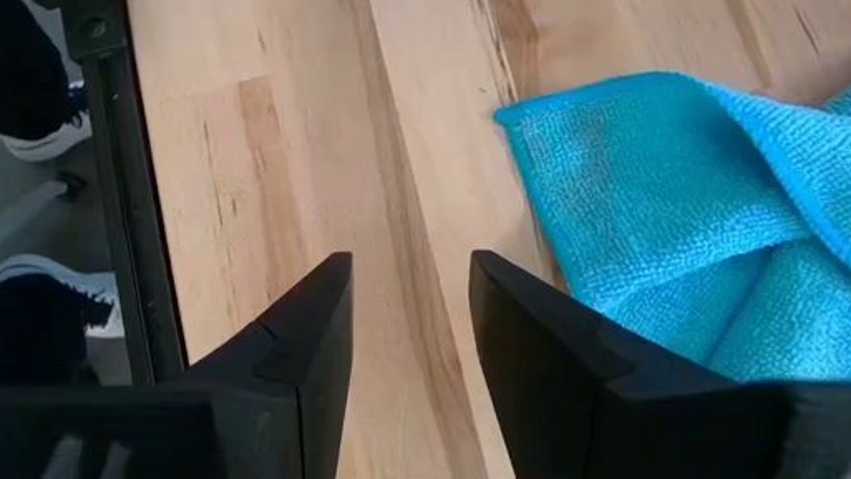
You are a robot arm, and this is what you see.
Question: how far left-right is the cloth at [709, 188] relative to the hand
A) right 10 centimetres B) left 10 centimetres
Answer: A

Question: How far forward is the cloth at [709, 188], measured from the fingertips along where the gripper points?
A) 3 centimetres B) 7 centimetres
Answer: B

